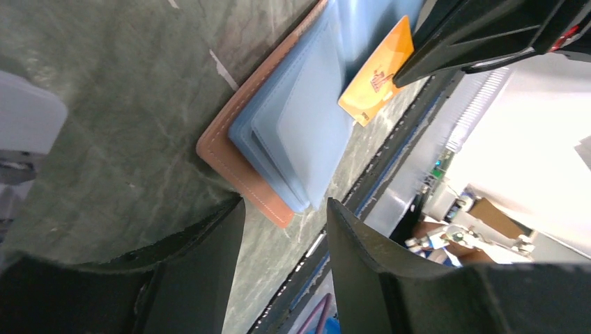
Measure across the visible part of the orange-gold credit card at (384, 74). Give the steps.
Real size ~ 5.5 cm
Edges: (352, 115), (411, 40)
Size in the image = sqrt((411 - 352)**2 + (115 - 40)**2) = 95 px
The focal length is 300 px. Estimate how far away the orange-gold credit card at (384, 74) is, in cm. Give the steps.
Distance from the camera = focal length * real size / size in the image = 300 * 5.5 / 95 = 17.4 cm
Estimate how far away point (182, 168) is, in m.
0.111
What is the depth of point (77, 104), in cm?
7.3
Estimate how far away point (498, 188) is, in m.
2.018
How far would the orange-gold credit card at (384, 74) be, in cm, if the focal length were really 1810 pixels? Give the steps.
Distance from the camera = focal length * real size / size in the image = 1810 * 5.5 / 95 = 104.8 cm
